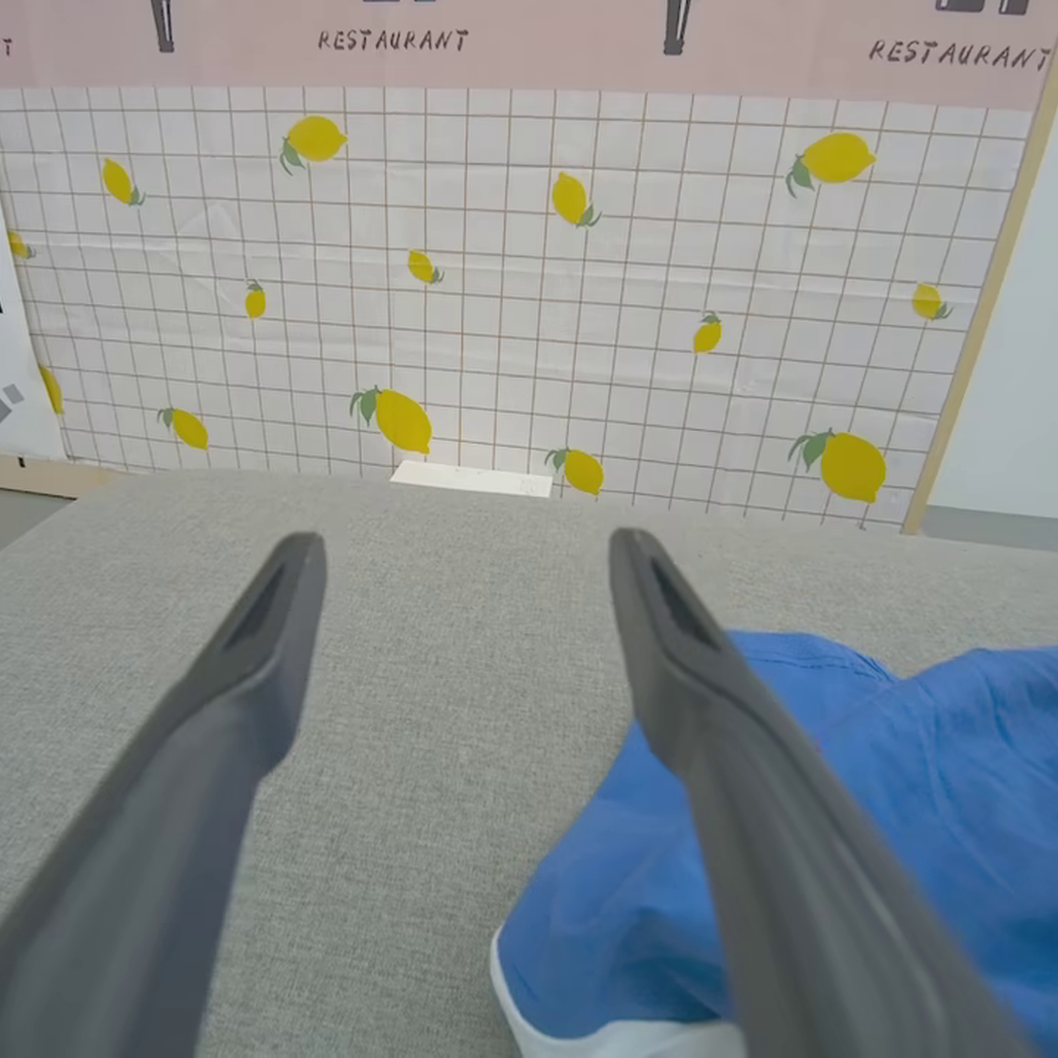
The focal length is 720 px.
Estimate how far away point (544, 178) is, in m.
0.838
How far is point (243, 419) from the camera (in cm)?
107.9
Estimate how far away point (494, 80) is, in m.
0.803
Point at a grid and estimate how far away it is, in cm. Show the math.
Pixel: (540, 357)
Endpoints: (23, 264), (970, 320)
Span in pixels = sqrt((970 - 23)^2 + (320 - 264)^2) = 949 px
Actual span: about 124.8 cm
Distance from the camera = focal length * actual span / span in pixels = 720 * 124.8 / 949 = 94.7 cm
